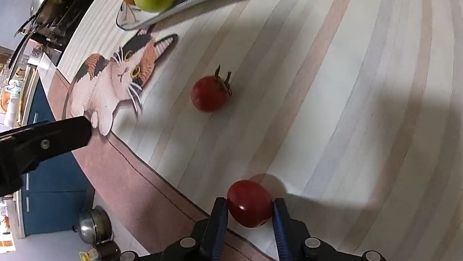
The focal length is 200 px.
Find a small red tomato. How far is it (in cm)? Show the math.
Position in the image: (249, 203)
Edge pixels: (240, 180), (259, 225)
Span in the image = sqrt((259 - 240)**2 + (225 - 180)**2) = 49 px
Actual span ~ 3.0 cm
Distance = focal length * actual span / span in the image = 200 * 3.0 / 49 = 12.2 cm
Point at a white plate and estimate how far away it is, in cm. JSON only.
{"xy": [129, 24], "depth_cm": 18.3}
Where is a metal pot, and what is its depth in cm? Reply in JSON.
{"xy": [94, 224], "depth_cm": 87.0}
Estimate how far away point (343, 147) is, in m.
0.125
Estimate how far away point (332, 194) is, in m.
0.125
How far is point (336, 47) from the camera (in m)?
0.131
